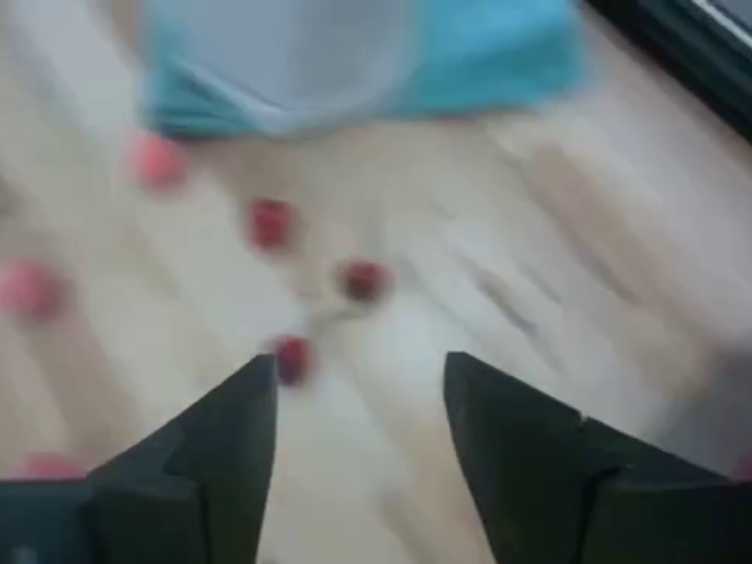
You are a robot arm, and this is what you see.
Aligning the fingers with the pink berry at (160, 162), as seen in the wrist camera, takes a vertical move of 2.3 cm up.
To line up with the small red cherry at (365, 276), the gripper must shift right.
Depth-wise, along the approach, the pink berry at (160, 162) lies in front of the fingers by 17.6 cm.
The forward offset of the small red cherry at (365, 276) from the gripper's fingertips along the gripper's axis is 12.5 cm.
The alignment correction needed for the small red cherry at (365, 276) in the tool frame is 1.3 cm right and 2.3 cm down.
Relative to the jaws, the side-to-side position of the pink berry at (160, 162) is 9.2 cm left.
